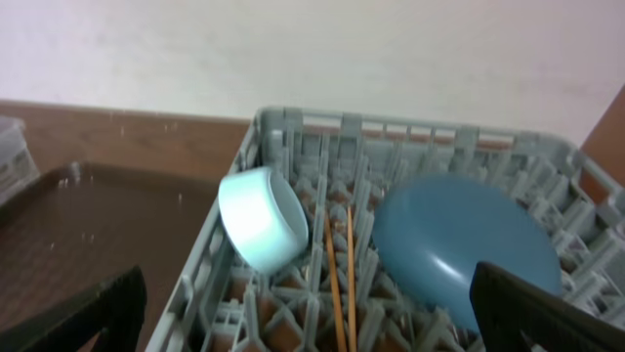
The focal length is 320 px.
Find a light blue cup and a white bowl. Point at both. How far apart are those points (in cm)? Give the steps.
Light blue cup: at (450, 225), depth: about 32.0 cm
White bowl: at (264, 218), depth: about 29.7 cm
Offset across the image: about 18.6 cm
Depth offset = 32.0 - 29.7 = 2.3 cm
Straight-line distance = sqrt(offset across the image^2 + depth offset^2) = sqrt(18.6^2 + 2.3^2) = 18.7 cm
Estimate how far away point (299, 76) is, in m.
0.614
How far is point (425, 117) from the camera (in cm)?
64.8
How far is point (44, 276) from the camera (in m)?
0.354
